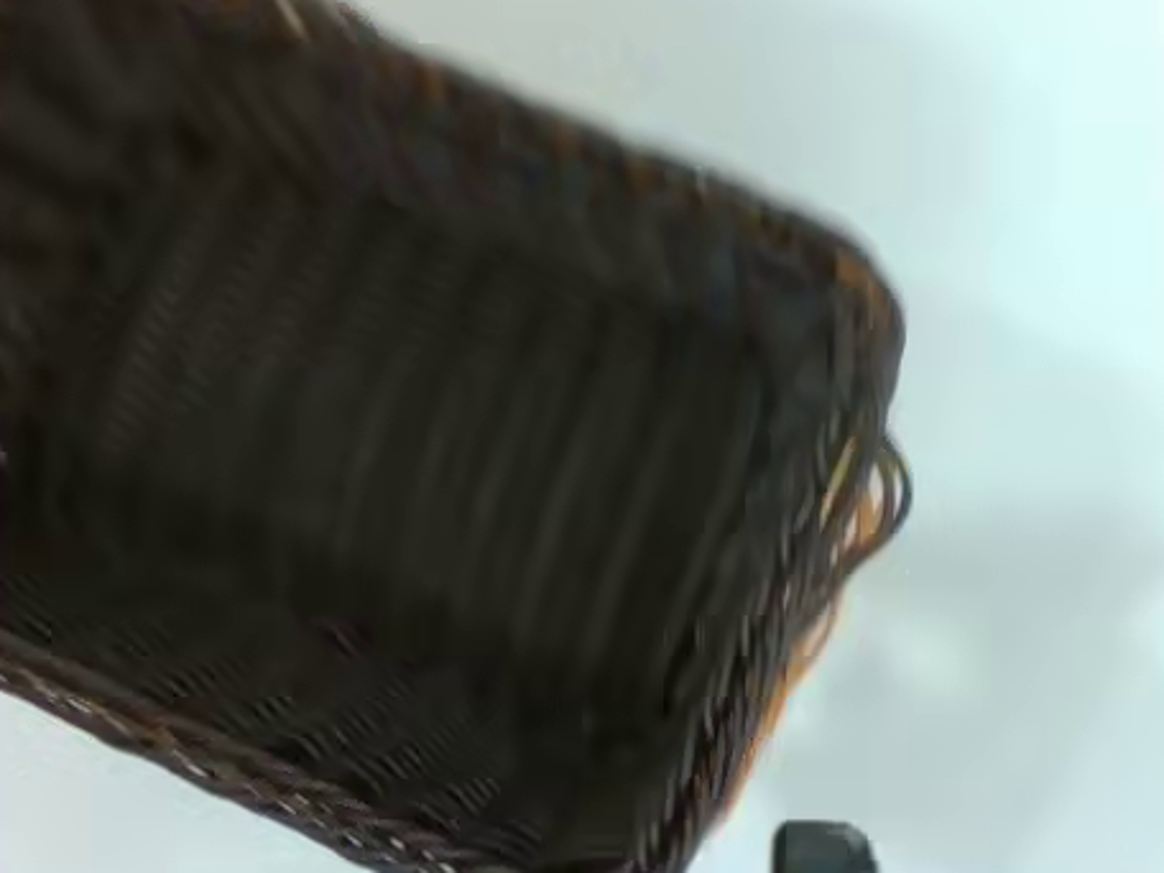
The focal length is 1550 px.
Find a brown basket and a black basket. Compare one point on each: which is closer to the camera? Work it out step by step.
Brown basket: pixel (830, 544), depth ≈ 41.1 cm
Black basket: pixel (358, 445), depth ≈ 53.0 cm
Compare the depths: 41.1 < 53.0
Closer to the camera: brown basket
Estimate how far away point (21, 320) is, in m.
0.526
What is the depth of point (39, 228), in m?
0.517
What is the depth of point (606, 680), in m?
0.517
